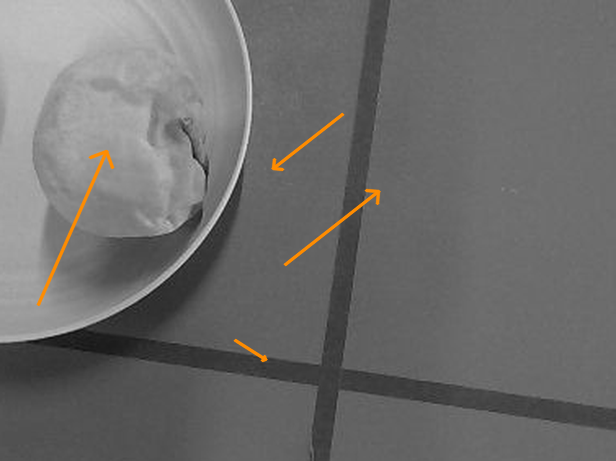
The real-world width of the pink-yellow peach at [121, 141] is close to 7.3 cm.
